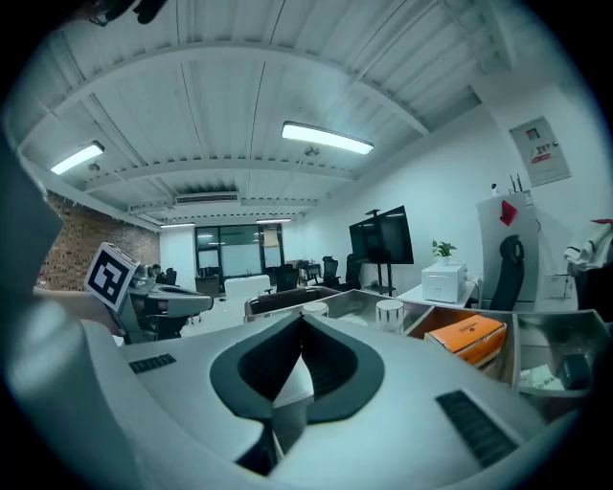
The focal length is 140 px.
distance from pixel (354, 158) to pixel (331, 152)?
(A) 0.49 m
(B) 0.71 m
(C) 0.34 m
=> (A)
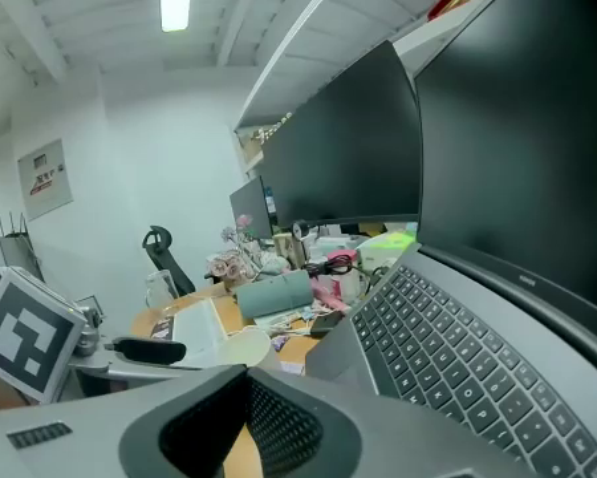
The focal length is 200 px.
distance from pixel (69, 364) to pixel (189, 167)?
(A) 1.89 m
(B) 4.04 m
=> (A)
